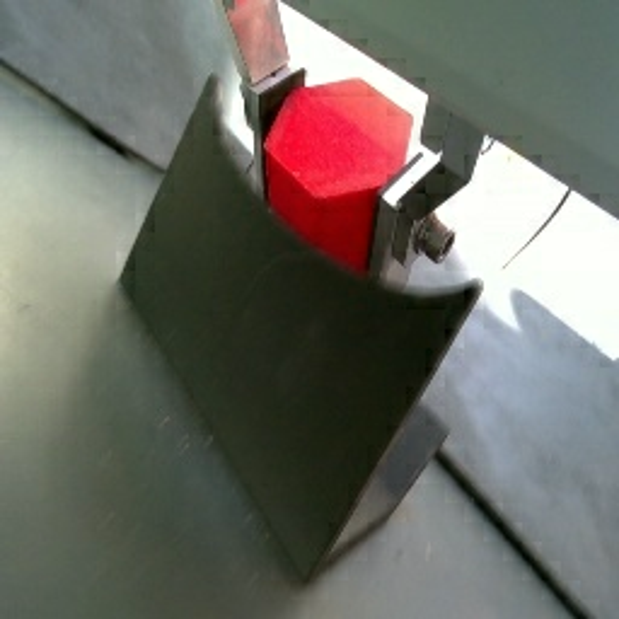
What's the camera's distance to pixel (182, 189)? Close to 5.8 in.
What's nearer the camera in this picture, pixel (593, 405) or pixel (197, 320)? It looks like pixel (197, 320) is nearer.
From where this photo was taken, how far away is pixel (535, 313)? Estimated at 15.1 in.
